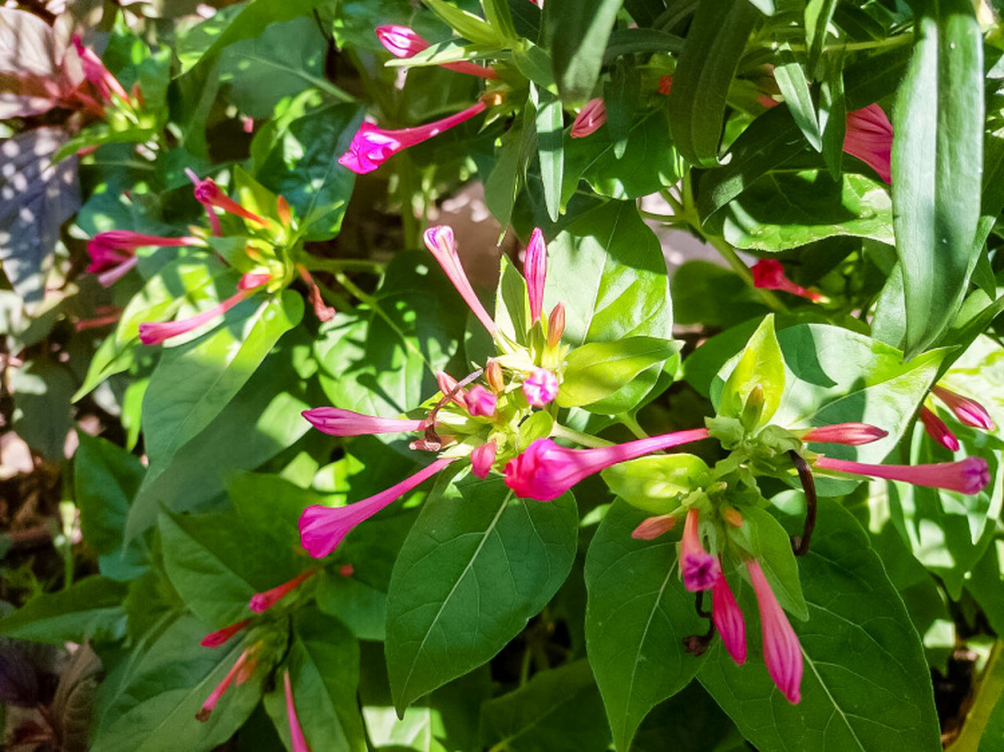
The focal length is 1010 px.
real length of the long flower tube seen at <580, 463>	4.0 cm
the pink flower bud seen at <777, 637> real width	0.6 cm
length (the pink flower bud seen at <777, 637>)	2.9 cm
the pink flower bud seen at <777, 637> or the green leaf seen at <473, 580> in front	the pink flower bud
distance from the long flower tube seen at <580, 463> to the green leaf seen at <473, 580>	5.1 cm
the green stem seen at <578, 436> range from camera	23.2 cm
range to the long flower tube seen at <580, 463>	20.3 cm
